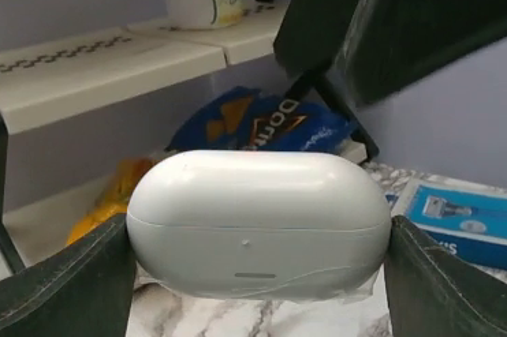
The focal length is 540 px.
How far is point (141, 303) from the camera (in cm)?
56.4
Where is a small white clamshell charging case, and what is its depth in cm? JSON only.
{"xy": [282, 225], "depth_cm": 12.4}
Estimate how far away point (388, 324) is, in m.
0.51
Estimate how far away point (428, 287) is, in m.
0.10
